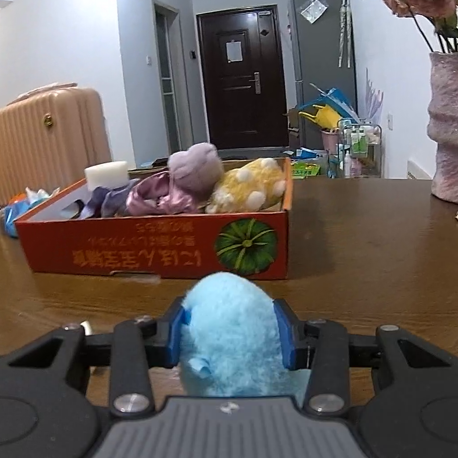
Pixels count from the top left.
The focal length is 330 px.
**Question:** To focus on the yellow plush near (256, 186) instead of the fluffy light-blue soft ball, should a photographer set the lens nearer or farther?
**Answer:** farther

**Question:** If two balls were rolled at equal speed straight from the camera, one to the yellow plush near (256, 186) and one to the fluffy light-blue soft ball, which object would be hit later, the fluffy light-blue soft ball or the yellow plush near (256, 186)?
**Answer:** the yellow plush

